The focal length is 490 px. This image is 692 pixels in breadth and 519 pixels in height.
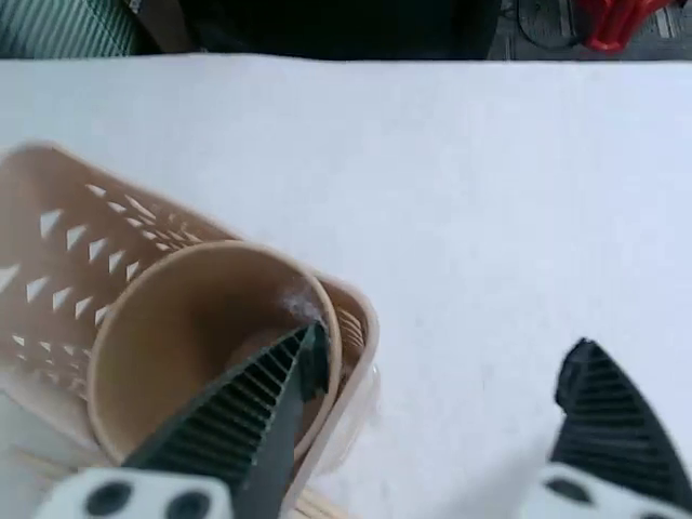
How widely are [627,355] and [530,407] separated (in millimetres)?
65

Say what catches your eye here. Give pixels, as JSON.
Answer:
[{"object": "beige perforated basket", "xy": [64, 216]}, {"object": "brown paper cup", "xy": [205, 334]}]

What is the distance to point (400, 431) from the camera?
0.923 ft

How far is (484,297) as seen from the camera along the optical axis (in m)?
0.302

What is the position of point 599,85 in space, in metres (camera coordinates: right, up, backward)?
(0.169, 0.121, -0.340)

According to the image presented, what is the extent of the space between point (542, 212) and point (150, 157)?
0.277 m

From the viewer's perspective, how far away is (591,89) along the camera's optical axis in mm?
340

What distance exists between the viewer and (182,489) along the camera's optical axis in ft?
0.242

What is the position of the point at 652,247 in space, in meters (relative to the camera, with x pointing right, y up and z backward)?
(0.183, 0.008, -0.302)

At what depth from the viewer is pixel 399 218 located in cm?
32.3

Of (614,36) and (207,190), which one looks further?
(614,36)

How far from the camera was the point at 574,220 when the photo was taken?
31.2cm

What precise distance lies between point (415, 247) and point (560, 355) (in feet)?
0.353

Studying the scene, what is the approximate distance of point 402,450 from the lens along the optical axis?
0.278 m

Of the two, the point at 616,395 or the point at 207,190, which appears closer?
the point at 616,395

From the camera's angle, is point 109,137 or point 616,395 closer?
point 616,395

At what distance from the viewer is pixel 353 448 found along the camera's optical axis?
0.281 m

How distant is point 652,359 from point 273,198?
255 mm
